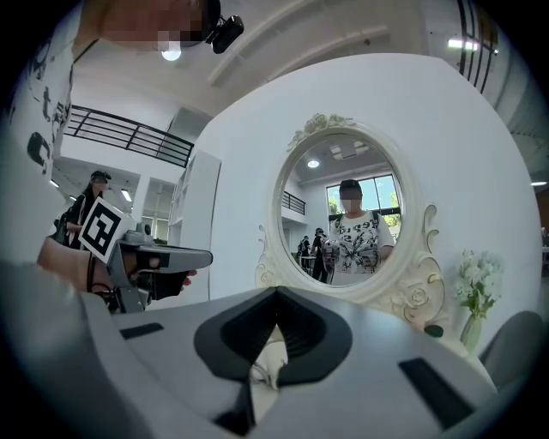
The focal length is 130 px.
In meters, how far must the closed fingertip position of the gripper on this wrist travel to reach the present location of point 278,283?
0.427

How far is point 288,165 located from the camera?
22.22 inches

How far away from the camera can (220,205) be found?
1.005 meters

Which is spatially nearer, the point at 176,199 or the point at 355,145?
the point at 355,145

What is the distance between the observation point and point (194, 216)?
3.223ft

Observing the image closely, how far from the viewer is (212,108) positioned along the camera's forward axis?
331.0 centimetres

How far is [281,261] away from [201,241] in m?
0.827

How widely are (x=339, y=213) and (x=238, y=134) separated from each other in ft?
3.826

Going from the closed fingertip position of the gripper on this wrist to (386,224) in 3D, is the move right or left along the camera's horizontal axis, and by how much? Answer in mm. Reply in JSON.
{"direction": "right", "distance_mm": 332}

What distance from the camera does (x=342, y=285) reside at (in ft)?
1.181

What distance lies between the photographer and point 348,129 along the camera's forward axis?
0.384m

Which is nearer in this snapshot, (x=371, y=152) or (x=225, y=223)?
(x=371, y=152)

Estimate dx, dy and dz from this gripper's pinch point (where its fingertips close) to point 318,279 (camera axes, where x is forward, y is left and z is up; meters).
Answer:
(0.303, -0.154, -0.154)

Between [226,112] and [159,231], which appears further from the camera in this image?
[159,231]

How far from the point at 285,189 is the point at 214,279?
2.834 ft

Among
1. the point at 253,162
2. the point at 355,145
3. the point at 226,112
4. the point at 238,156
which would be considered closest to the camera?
the point at 355,145

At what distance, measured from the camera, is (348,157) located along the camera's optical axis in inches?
16.46

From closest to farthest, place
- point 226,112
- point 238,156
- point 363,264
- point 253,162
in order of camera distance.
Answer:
point 363,264
point 253,162
point 238,156
point 226,112

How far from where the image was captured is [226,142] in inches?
48.54

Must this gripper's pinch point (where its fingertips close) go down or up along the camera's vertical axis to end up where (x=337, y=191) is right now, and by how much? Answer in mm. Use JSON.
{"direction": "up", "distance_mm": 155}

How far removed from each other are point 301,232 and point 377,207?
0.281 m

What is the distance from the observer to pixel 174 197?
147.1 centimetres

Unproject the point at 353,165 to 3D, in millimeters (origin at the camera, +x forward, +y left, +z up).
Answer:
(405, -279, 193)

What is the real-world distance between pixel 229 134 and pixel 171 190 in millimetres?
2996

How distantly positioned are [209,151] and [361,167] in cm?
195.7

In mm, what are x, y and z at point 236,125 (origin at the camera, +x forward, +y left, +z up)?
(1171, 420, 1003)

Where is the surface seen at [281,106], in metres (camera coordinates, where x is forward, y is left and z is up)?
(0.707, -0.040, 0.758)
